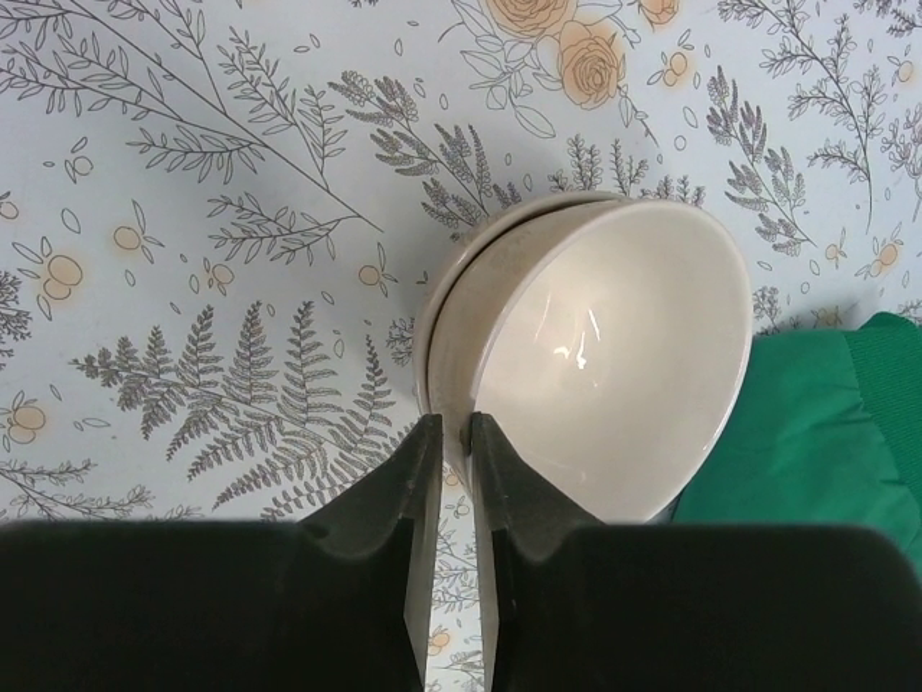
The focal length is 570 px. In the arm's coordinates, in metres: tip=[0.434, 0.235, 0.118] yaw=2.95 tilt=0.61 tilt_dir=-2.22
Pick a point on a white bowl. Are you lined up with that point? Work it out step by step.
White bowl: pixel (597, 330)
Where the gripper would land if it went straight down: (443, 405)
Error right in the image ~ 0.075 m
Error up in the image ~ 0.002 m
Image right, in the arm's axes = (cos(yaw), sin(yaw)) = (cos(2.95), sin(2.95)) = (-0.982, 0.190)
Image up, in the arm's axes = (-sin(yaw), cos(yaw)) = (-0.190, -0.982)
Move = error right * image right + error up * image up = 0.075 * (-0.982, 0.190) + 0.002 * (-0.190, -0.982) = (-0.074, 0.012) m
Goal = tip + move = (0.434, 0.235) + (-0.074, 0.012) = (0.360, 0.247) m
Length of the move = sqrt((-0.074)**2 + 0.012**2) = 0.075 m
Lined up (within 0.02 m)? 0.075 >= 0.02, so no
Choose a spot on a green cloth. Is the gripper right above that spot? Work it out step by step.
Green cloth: pixel (821, 440)
Where the gripper would land if it went straight down: (443, 405)
Error right in the image ~ 0.207 m
Error up in the image ~ -0.066 m
Image right, in the arm's axes = (cos(yaw), sin(yaw)) = (cos(2.95), sin(2.95)) = (-0.982, 0.190)
Image up, in the arm's axes = (-sin(yaw), cos(yaw)) = (-0.190, -0.982)
Move = error right * image right + error up * image up = 0.207 * (-0.982, 0.190) + (-0.066) * (-0.190, -0.982) = (-0.191, 0.104) m
Goal = tip + move = (0.434, 0.235) + (-0.191, 0.104) = (0.243, 0.339) m
Length of the move = sqrt((-0.191)**2 + 0.104**2) = 0.217 m
Lined up (within 0.02 m)? 0.217 >= 0.02, so no
